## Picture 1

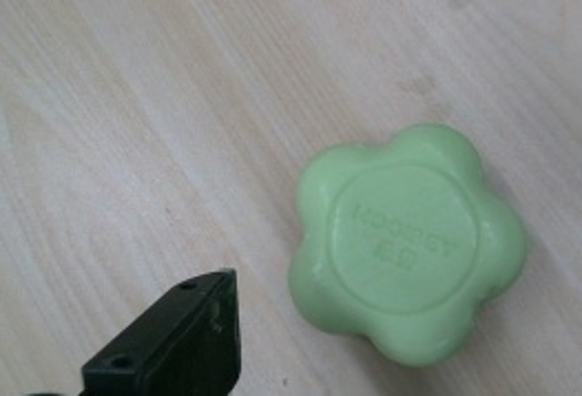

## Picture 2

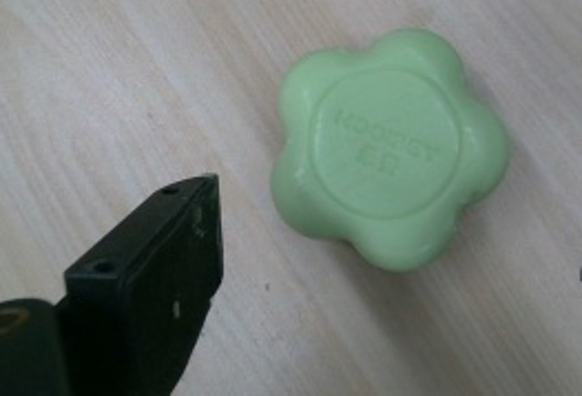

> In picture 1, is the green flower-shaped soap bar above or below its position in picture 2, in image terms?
below
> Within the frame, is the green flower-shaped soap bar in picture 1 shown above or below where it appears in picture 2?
below
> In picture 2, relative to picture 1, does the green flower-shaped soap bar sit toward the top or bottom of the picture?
top
